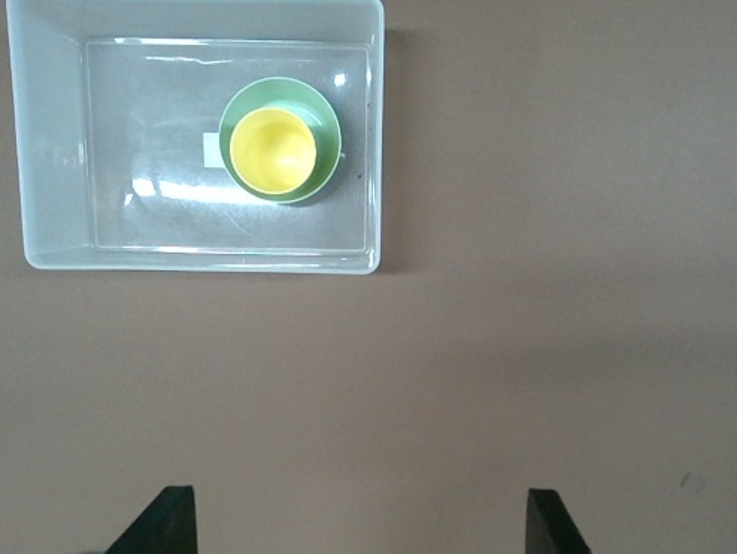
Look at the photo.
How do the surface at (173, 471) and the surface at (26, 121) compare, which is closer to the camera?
the surface at (26, 121)

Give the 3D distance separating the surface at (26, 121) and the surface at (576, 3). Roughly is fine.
approx. 54 centimetres

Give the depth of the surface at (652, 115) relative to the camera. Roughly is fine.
approx. 61 centimetres

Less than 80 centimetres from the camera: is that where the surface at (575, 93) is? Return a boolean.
true

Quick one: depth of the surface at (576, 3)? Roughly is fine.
approx. 60 centimetres

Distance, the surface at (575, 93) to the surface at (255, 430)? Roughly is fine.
approx. 50 centimetres

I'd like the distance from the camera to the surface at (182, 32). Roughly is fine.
approx. 59 centimetres

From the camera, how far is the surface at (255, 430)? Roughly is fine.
approx. 65 centimetres

